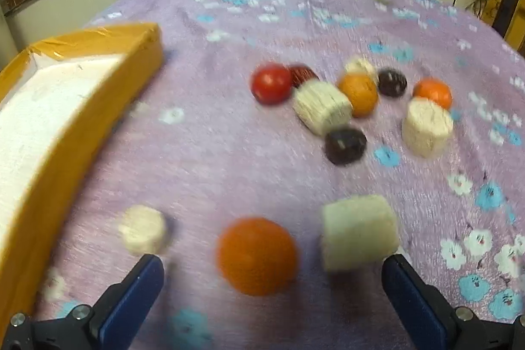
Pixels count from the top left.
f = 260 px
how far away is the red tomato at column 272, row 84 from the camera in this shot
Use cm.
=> 17.0 cm
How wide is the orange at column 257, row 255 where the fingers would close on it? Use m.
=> 0.033 m
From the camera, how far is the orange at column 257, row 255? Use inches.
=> 3.8 in
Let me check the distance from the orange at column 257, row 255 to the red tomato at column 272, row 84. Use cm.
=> 11.9 cm
